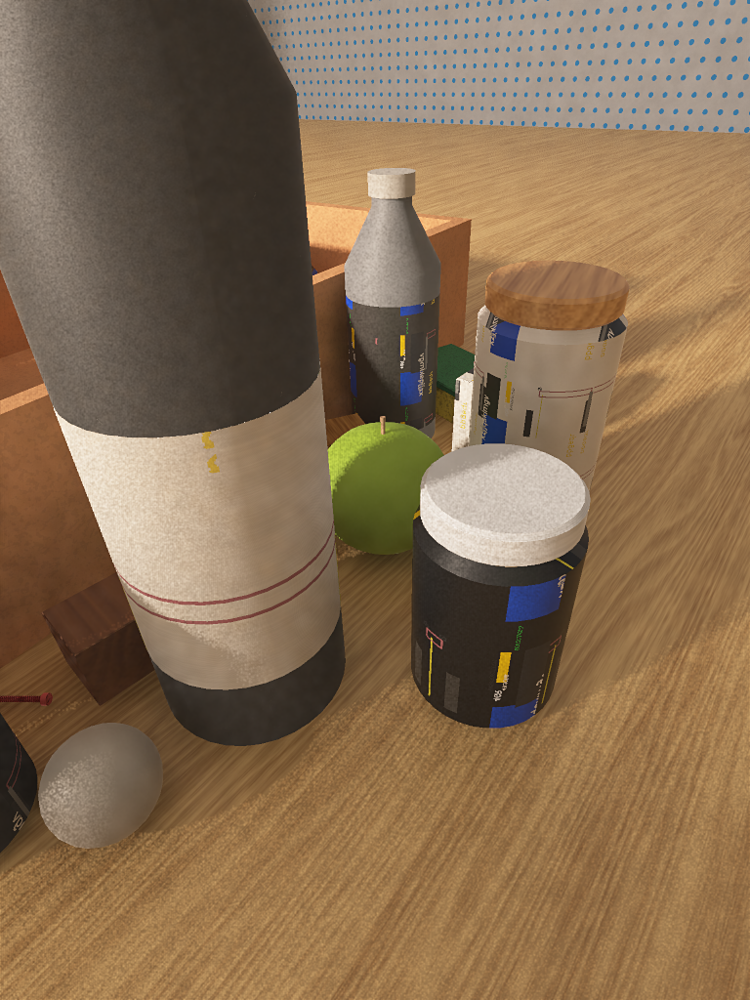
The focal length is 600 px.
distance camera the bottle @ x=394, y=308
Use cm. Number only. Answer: 38.8
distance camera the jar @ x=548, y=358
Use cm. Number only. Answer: 28.6
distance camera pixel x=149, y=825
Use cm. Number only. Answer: 23.3
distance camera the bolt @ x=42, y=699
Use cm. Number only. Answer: 27.5
